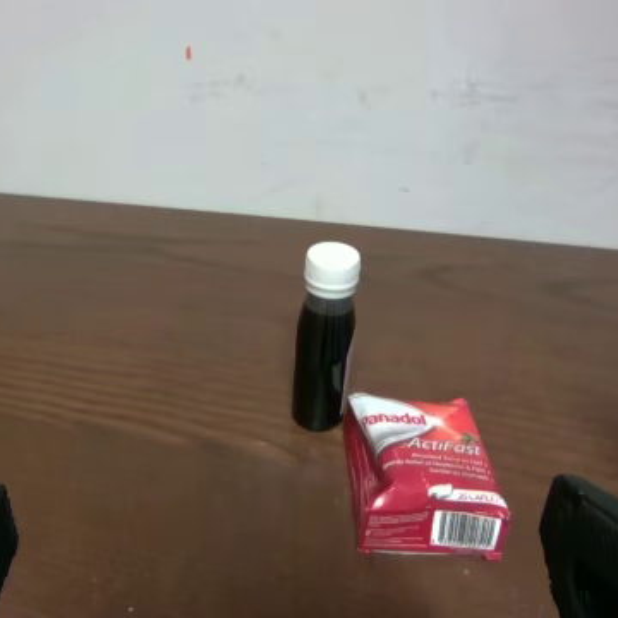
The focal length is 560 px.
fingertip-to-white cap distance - 211 millimetres.
